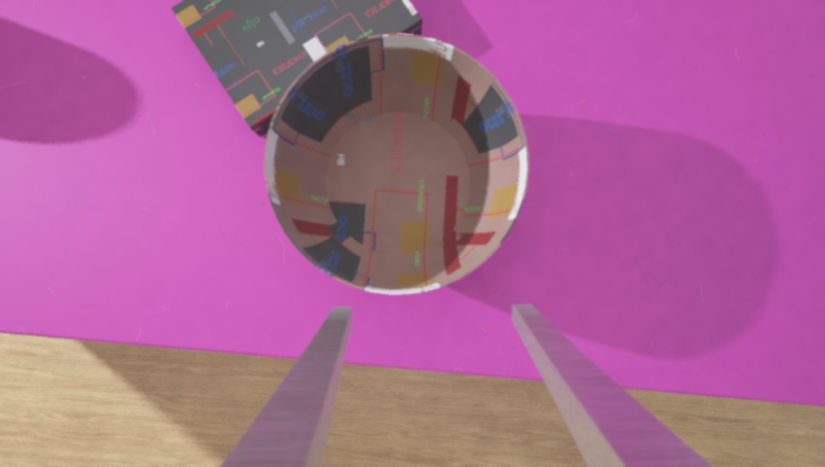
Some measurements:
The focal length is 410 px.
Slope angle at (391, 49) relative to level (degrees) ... 85°
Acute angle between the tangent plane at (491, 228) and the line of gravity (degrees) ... 17°
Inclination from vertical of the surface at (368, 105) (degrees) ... 38°
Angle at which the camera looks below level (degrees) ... 86°
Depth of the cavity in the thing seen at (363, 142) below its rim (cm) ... 5.2 cm
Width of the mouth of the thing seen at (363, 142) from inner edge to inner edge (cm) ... 12.3 cm
